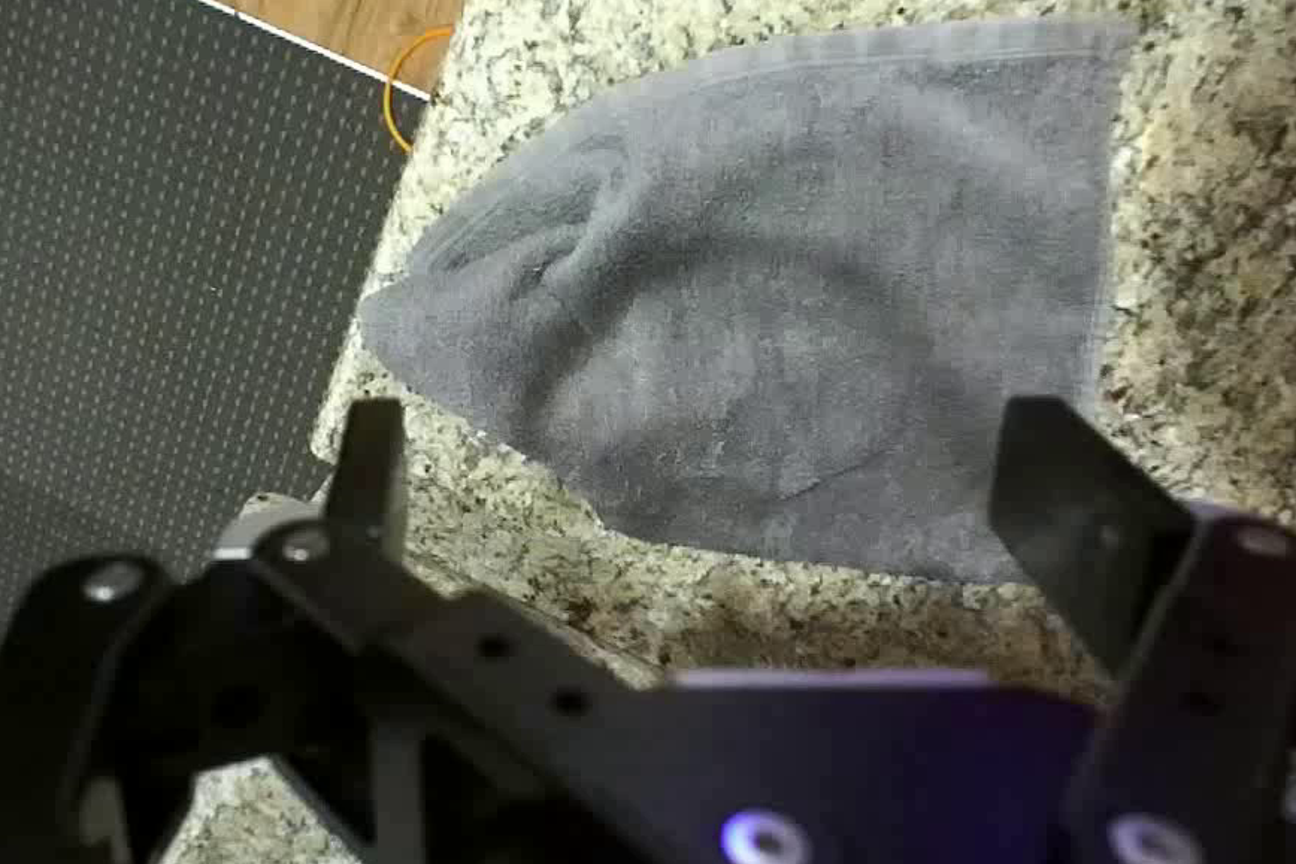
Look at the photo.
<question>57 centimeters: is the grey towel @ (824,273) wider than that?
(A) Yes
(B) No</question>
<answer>(B) No</answer>
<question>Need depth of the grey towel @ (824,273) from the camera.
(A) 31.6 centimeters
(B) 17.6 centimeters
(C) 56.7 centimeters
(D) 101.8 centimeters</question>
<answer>(C) 56.7 centimeters</answer>
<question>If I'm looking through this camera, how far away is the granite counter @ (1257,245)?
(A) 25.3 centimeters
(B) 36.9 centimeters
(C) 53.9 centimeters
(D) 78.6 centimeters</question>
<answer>(C) 53.9 centimeters</answer>
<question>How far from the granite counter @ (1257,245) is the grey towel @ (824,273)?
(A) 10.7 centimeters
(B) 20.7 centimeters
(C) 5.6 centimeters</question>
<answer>(B) 20.7 centimeters</answer>
